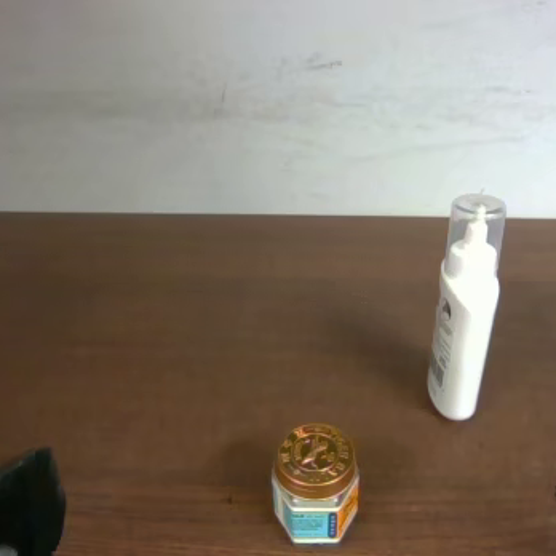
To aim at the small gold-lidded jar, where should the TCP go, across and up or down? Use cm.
0.3 cm left; 11.8 cm down
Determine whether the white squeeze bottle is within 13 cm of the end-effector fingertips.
No
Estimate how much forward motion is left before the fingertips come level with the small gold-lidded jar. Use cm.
~11.2 cm
